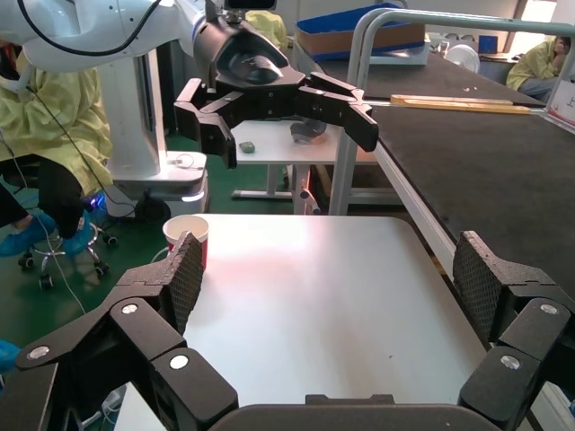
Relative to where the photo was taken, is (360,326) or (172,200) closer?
(360,326)

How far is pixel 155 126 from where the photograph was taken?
2.047m

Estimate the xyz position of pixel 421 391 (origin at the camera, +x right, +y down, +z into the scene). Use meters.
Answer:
(0.202, 0.265, 0.578)

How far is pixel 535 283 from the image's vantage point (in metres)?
0.110

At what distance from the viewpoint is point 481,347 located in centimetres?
65.0

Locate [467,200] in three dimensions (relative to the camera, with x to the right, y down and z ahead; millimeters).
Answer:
(290, -24, 619)

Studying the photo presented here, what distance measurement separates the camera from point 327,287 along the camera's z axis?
768 mm

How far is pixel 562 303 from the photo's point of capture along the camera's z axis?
100 millimetres

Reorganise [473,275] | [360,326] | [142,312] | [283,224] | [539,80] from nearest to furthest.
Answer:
1. [142,312]
2. [473,275]
3. [360,326]
4. [283,224]
5. [539,80]

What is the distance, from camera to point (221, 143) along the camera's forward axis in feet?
0.825

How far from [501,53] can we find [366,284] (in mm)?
4538

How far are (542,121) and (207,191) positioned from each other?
68.99 inches

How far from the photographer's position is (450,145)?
2.704ft

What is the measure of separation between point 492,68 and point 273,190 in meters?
3.017

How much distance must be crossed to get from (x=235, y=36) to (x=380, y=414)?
0.323 m

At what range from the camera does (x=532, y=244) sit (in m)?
0.522

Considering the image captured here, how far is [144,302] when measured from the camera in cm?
10.3

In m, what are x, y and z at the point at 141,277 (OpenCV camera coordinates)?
(-0.043, 0.018, 0.117)

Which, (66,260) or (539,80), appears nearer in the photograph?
(66,260)

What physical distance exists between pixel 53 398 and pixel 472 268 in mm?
123

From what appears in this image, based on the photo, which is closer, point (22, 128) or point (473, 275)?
point (473, 275)

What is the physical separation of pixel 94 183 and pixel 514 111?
58.63 inches

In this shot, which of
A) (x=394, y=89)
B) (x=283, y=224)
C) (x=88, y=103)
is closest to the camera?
(x=283, y=224)
